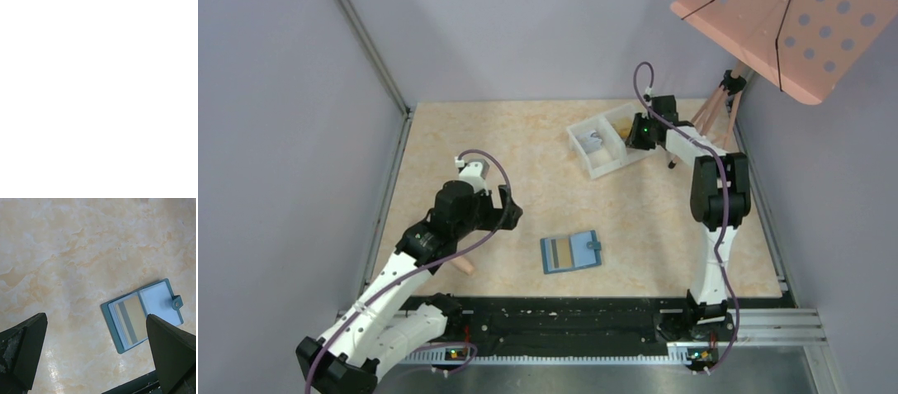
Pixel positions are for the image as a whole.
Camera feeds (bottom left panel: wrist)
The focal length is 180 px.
Input: remaining gripper advance to the gold striped card near (x=132, y=320)?
[1] 2.5 cm
[2] 21.7 cm
[3] 10.5 cm
[4] 5.1 cm
Output: 3
Input: Side offset from my fingertips to the gold striped card near (x=132, y=320)?
[1] left by 7.2 cm
[2] right by 7.2 cm
Output: 2
